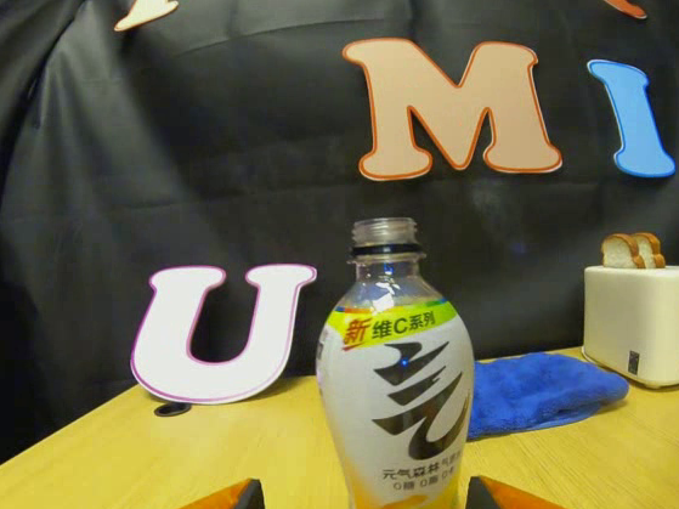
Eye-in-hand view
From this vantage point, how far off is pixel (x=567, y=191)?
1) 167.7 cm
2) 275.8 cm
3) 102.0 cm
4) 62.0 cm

4

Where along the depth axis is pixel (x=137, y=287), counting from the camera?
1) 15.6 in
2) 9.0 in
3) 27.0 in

3

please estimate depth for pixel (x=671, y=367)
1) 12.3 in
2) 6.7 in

1

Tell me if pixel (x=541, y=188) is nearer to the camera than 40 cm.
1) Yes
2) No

2

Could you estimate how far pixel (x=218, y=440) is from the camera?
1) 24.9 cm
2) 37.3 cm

2

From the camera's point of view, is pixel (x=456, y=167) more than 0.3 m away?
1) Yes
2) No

1

